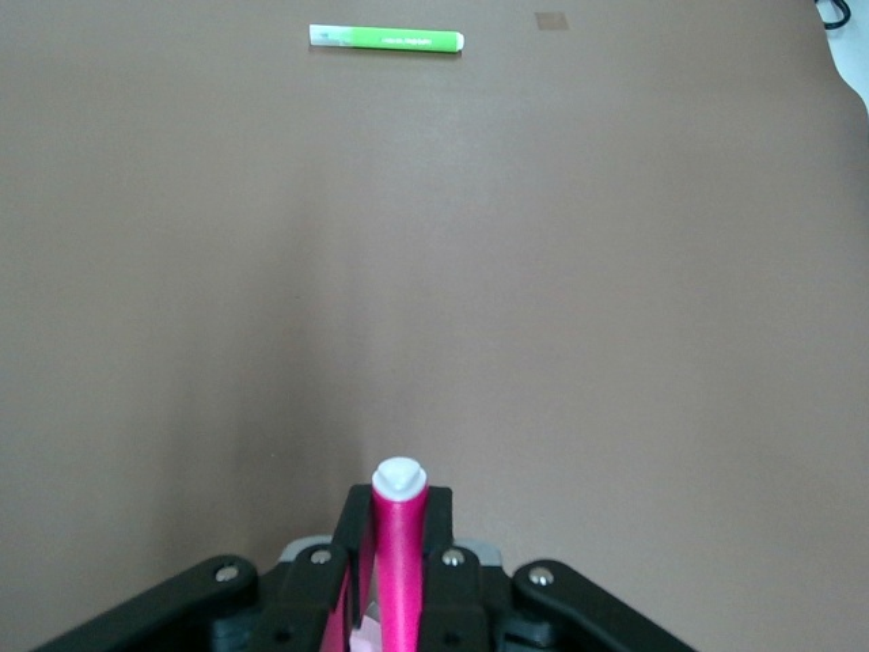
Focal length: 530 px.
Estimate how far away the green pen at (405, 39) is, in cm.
45.1
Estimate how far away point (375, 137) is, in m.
0.415
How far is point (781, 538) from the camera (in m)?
0.335
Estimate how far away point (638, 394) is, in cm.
36.0
